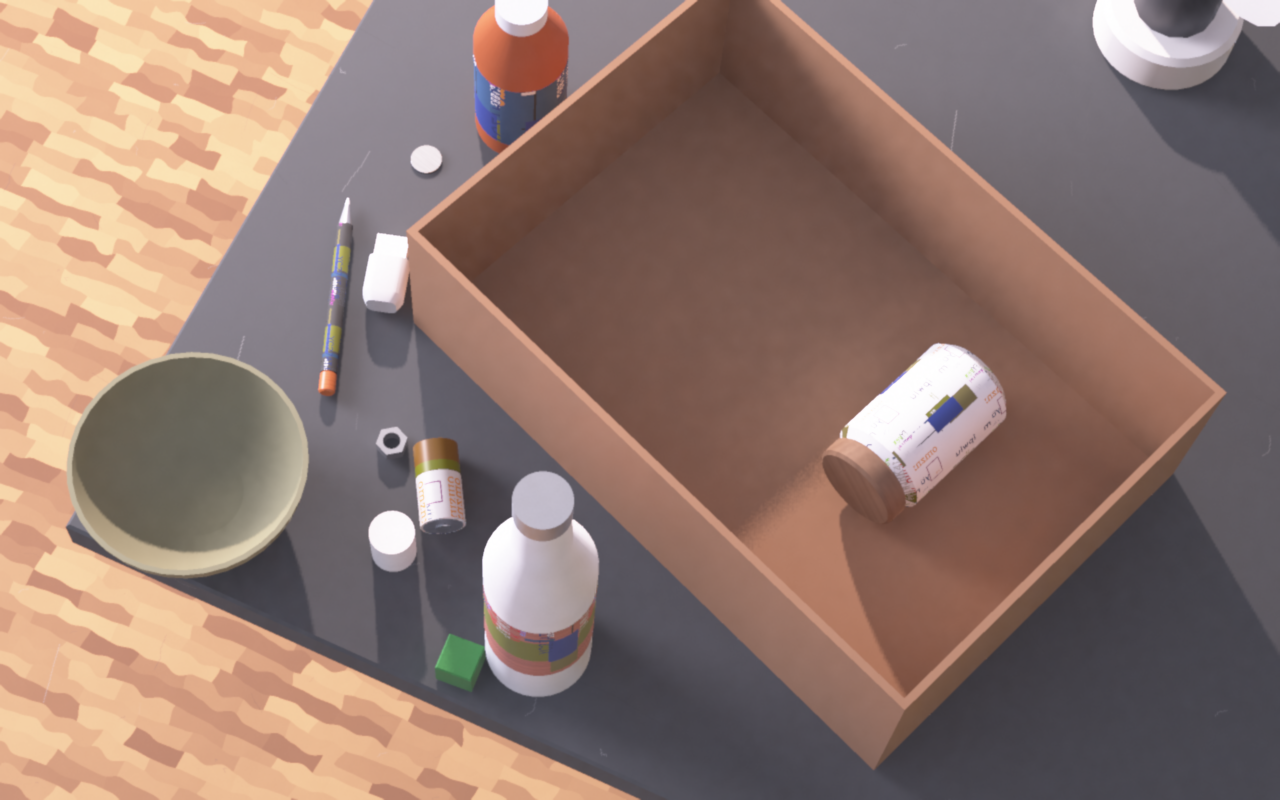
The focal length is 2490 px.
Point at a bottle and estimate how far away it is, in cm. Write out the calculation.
Location: (518, 69)
Endpoints: (474, 77), (567, 77)
Apparent size = 567 - 474 = 93 px
Actual size: about 5.5 cm
Distance from the camera = focal length * actual size / apparent size = 2490 * 5.5 / 93 = 147.3 cm
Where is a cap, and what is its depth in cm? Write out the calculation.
Location: (392, 541)
Endpoints: (389, 511), (395, 571)
Apparent size = sqrt((395 - 389)^2 + (571 - 511)^2) = 60 px
Actual size: about 3.5 cm
Distance from the camera = focal length * actual size / apparent size = 2490 * 3.5 / 60 = 145.2 cm
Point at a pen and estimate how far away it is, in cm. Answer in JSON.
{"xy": [336, 303], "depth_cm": 148.5}
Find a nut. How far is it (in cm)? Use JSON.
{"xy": [391, 434], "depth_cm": 145.8}
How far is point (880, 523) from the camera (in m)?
1.453
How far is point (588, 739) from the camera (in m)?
1.397
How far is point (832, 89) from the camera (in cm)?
146.8
